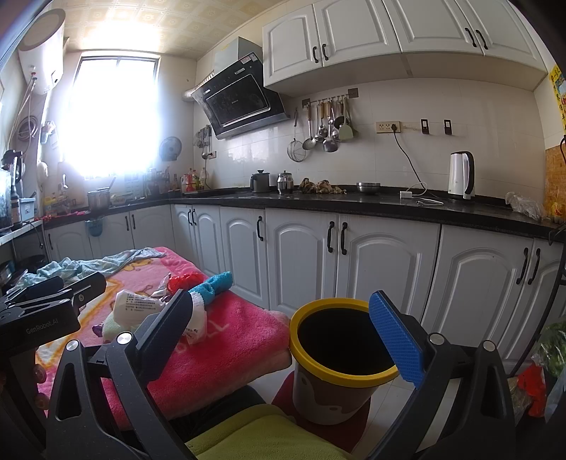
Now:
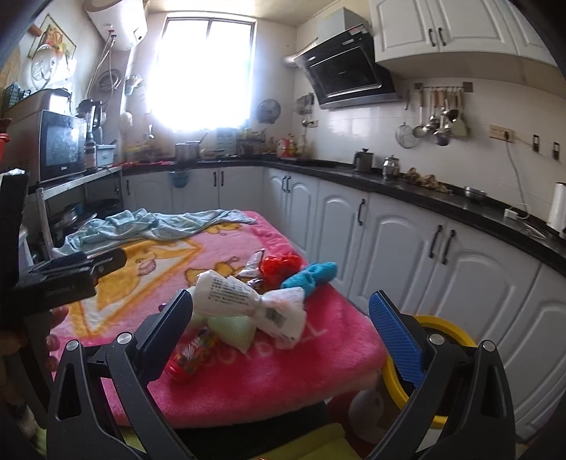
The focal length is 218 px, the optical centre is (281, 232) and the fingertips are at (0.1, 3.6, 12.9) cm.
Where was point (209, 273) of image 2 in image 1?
[124, 291]
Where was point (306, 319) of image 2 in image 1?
[208, 317]
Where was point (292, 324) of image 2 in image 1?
[194, 321]
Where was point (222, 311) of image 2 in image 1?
[138, 318]
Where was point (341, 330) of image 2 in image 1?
[241, 322]
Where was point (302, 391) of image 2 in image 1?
[216, 373]
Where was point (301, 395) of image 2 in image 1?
[216, 377]
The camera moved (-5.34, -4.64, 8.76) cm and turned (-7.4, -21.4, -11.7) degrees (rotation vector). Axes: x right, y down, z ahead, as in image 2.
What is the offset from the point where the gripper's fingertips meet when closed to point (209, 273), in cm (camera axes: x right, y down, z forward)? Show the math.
Match in image 1: (124, 291)
Lens distortion: too large to triangulate
Estimated depth: about 29.5 cm
Right of the camera: about -10.2 cm
Down from the camera: about 5.8 cm
Offset = (right, down, depth) - fingertips = (-10.2, 5.8, 29.5) - (0.1, 3.6, 12.9) = (-10.3, 2.2, 16.6) cm
Is that point where the fingertips would close? no
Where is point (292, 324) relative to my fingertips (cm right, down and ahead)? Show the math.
Match in image 1: (194, 321)
Lens distortion: significant, but it mostly cancels in the depth
With the camera's turn undone = (194, 321) rotated by (7.4, 21.4, 11.7) degrees = (269, 275)
Disparity in y = 275 - 324 = -49 px
Pixels from centre = 275 - 232 = 43 px
Depth = (focal length * move down - pixels from centre * move ahead) / disparity = (218 * (-4.64) - 43 * 8.76) / (-49) = (-1011.52 - 376.68) / (-49) = -1388.2 / (-49) = 28.3 cm
Right of the camera: about 1.5 cm
Down from the camera: about 12.7 cm
Offset = (right, down, depth) - fingertips = (1.5, 12.7, 28.3) - (0.1, 3.6, 12.9) = (1.4, 9.1, 15.4) cm
Is that point where the fingertips would close? no
